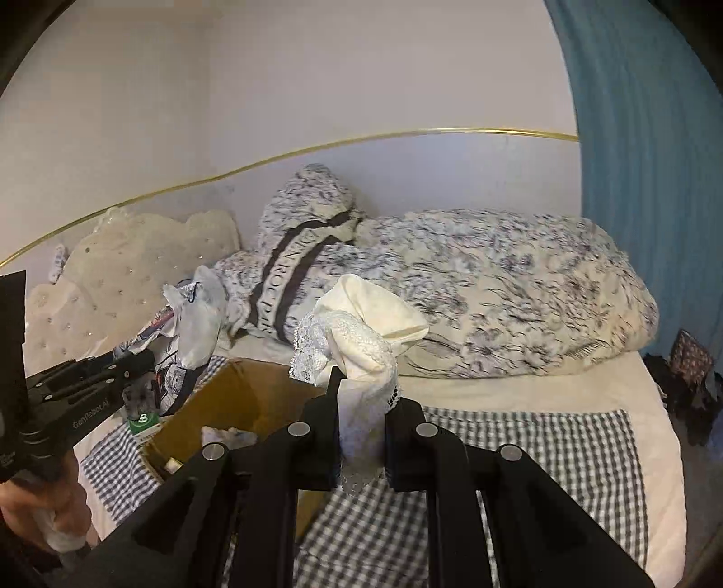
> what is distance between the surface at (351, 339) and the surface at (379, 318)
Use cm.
2.5 centimeters
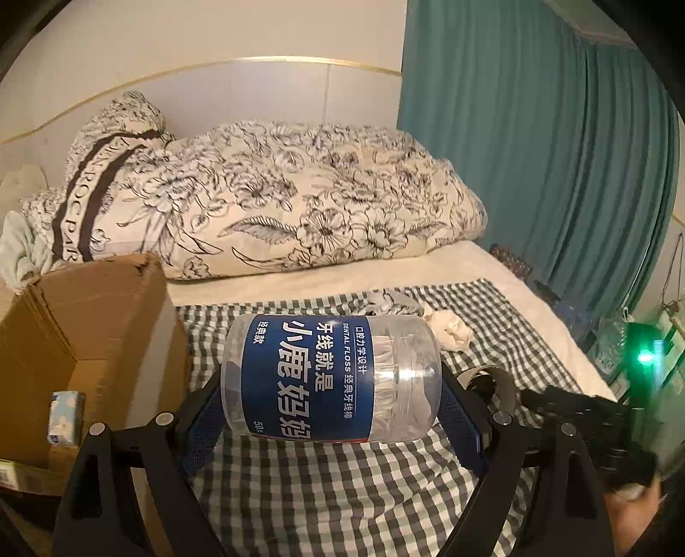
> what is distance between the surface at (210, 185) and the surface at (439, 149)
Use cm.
120.3 centimeters
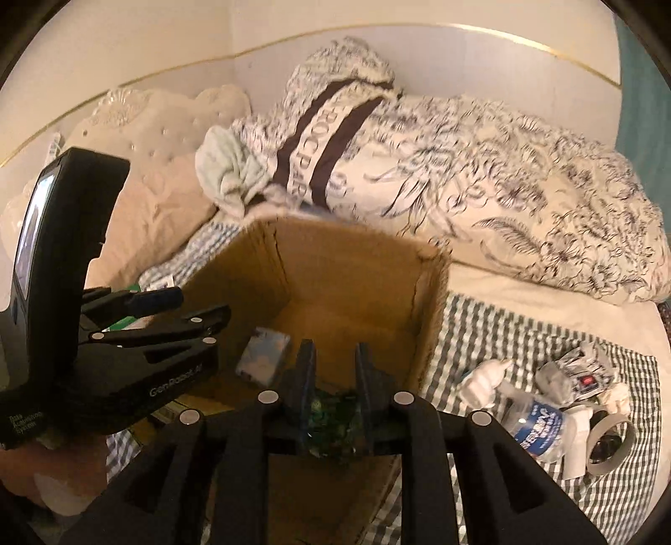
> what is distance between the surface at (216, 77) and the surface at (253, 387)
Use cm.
170.6 centimeters
